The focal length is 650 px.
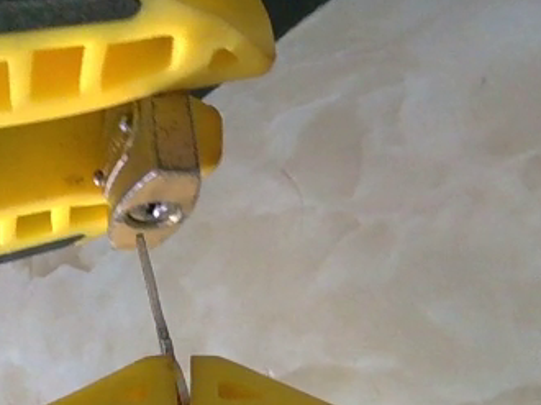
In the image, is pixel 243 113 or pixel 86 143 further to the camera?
pixel 243 113

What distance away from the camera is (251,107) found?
0.178m

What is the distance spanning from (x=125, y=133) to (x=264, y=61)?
0.025m

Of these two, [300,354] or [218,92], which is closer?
[300,354]

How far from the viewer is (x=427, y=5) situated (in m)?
0.151

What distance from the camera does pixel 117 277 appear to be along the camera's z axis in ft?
0.613

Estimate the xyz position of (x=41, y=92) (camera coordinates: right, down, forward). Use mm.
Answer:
(-32, -15, 86)

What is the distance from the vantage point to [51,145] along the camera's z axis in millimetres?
113

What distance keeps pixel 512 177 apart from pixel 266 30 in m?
0.052

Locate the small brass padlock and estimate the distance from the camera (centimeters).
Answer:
(161,159), 9.4 centimeters

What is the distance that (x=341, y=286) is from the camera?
13.7 centimetres

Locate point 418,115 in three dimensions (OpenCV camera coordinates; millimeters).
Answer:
(31, -19, 141)

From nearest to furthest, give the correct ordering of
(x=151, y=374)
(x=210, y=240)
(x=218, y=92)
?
(x=151, y=374) → (x=210, y=240) → (x=218, y=92)

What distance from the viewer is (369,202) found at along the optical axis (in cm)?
14.0

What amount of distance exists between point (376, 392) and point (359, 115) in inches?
2.39

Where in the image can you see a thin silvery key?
[156,309]

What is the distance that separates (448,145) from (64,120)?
0.246 ft

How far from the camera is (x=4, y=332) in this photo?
0.217m

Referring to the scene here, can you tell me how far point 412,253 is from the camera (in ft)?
0.425
